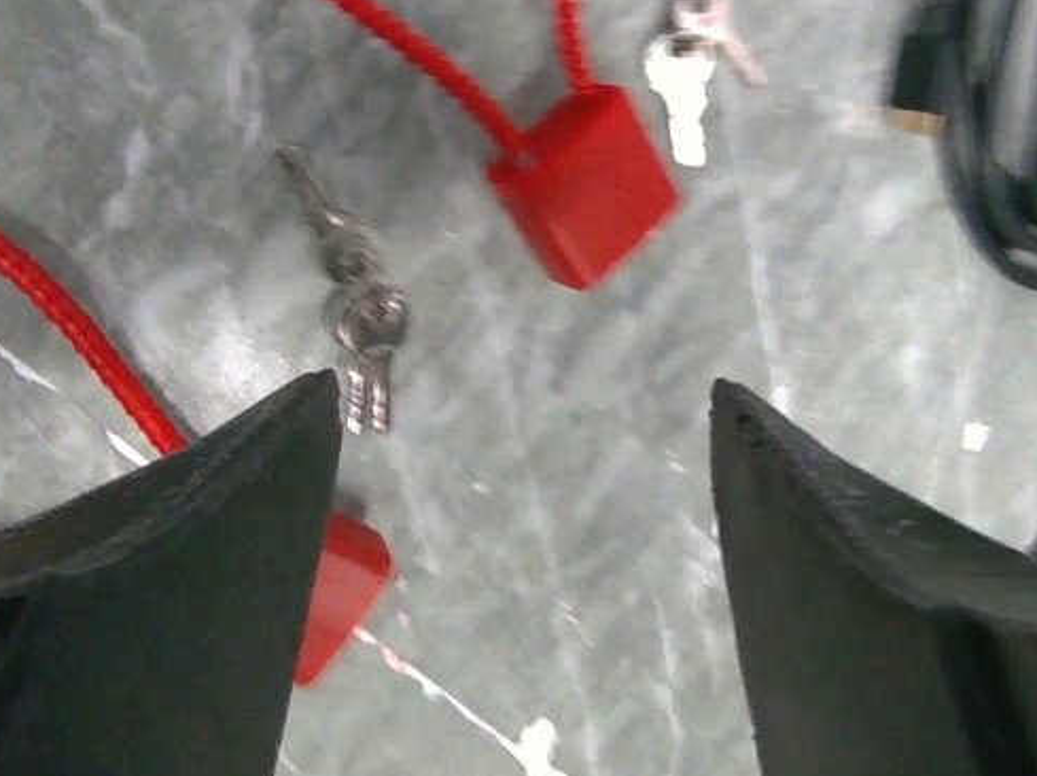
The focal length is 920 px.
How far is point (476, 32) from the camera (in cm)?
18.9
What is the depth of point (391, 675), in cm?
22.3
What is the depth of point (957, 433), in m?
0.307
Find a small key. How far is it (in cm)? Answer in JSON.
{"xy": [705, 5], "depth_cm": 21.3}
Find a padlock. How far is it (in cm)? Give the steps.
Position in the image: (586, 187)
Endpoints: (545, 117), (631, 254)
Size in pixels = sqrt((631 - 545)**2 + (254 - 117)**2) = 162 px
Physical size ~ 3.4 cm
Depth = focal length * physical size / size in pixels = 920 * 3.4 / 162 = 19.3 cm
